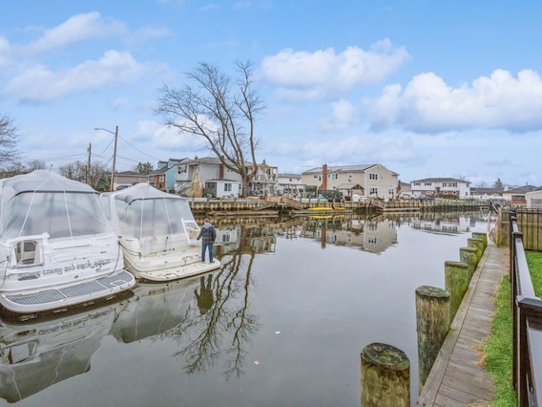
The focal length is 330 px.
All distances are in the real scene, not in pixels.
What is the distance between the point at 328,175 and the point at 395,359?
185 ft

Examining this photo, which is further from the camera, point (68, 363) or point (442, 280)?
point (442, 280)

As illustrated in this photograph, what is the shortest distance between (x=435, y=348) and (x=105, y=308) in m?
6.63

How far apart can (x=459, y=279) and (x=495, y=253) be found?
6083 mm

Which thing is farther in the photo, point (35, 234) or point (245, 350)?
point (35, 234)

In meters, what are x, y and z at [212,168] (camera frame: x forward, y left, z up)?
(44.44, 8.05, 4.75)

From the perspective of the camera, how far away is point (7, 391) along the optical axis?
4417mm

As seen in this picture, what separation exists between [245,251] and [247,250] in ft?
0.85

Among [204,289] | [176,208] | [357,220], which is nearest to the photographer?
[204,289]

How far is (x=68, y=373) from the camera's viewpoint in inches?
190

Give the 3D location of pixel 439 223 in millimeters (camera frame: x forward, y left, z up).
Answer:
(32180, -16442, -1915)

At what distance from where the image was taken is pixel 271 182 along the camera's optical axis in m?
49.2

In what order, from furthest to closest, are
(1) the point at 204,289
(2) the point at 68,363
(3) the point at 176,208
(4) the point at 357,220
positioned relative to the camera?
(4) the point at 357,220
(3) the point at 176,208
(1) the point at 204,289
(2) the point at 68,363

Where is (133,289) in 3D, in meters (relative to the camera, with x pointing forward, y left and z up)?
(8.61, 3.67, -2.27)

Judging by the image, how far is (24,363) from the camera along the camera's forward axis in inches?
199

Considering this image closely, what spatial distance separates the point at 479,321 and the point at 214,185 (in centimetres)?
3814

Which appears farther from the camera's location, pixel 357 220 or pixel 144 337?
pixel 357 220

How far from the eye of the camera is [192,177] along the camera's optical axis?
143ft

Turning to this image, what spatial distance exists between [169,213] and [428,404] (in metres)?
9.40

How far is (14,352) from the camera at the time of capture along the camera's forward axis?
533 cm

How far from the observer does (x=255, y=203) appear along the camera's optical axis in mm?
34509

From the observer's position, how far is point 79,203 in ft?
28.2

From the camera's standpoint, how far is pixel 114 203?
1104 cm
